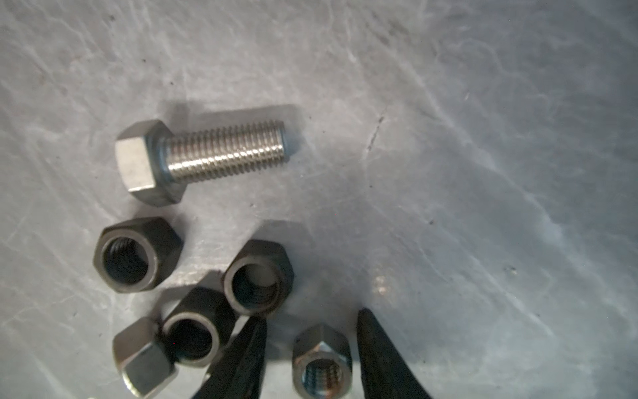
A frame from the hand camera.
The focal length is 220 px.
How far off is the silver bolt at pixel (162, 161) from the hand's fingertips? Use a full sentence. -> The straight-line distance between the gripper tips and the silver bolt at pixel (162, 161) is 3.1 in.
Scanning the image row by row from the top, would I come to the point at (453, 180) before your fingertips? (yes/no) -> Yes.
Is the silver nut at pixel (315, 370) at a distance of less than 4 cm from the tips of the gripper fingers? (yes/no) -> Yes
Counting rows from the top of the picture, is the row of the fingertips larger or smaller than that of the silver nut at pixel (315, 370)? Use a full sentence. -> The row number is smaller for the fingertips.
